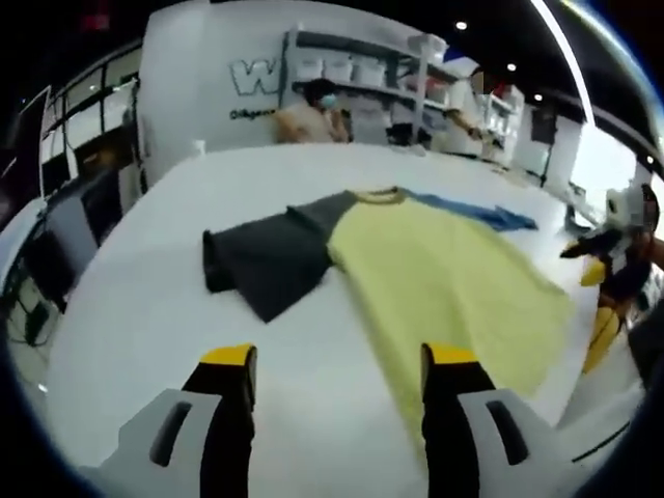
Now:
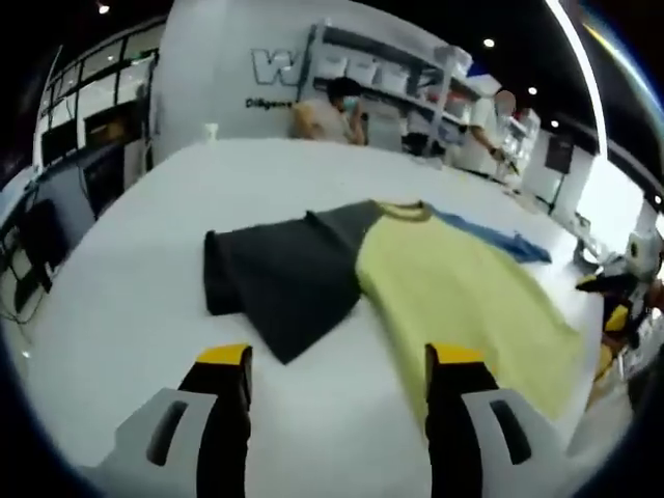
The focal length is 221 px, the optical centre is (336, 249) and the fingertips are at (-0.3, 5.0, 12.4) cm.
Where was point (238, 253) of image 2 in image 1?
[230, 246]
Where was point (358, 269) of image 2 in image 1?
[331, 248]
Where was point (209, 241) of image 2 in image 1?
[206, 239]
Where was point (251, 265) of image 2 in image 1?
[240, 252]
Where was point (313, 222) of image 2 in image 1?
[293, 215]
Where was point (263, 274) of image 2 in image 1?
[250, 258]
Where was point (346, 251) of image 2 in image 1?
[321, 235]
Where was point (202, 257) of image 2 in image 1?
[201, 252]
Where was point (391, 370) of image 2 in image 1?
[366, 343]
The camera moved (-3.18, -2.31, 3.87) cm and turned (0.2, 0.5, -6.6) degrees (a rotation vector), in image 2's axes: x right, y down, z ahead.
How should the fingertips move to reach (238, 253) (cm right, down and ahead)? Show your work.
Same point in image 1: (230, 246)
Lens distortion: too large to triangulate
Depth ≈ 20.4 cm
Right of the camera ≈ -9.7 cm
Down from the camera ≈ 0.4 cm
Offset = (right, down, depth) - fingertips = (-9.7, 0.4, 20.4) - (-0.3, 5.0, 12.4) = (-9.4, -4.6, 8.0) cm
Between the fingers? no
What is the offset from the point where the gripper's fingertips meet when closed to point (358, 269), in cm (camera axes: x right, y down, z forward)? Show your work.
Same point in image 1: (331, 248)
Lens distortion: small
With the camera's turn undone = (331, 248) rotated by (-0.2, -0.5, 6.6) degrees = (329, 248)
Disparity in x = 329 - 358 = -29 px
Pixels from centre = 329 - 336 = -7 px
Depth = (focal length × move right - pixels from centre × move ahead) / disparity = (221 × (-3.18) - (-7) × 3.87) / (-29) = (-702.78 - (-27.09)) / (-29) = -675.69 / (-29) = 23.3 cm
Right of the camera = (x - centre x) × depth / focal length = (358 - 336) × 23.3 / 221 = 2.3 cm
Down from the camera = (y - centre y) × depth / focal length = (269 - 249) × 23.3 / 221 = 2.1 cm
Offset = (right, down, depth) - fingertips = (2.3, 2.1, 23.3) - (-0.3, 5.0, 12.4) = (2.6, -2.9, 10.9) cm
Between the fingers? no
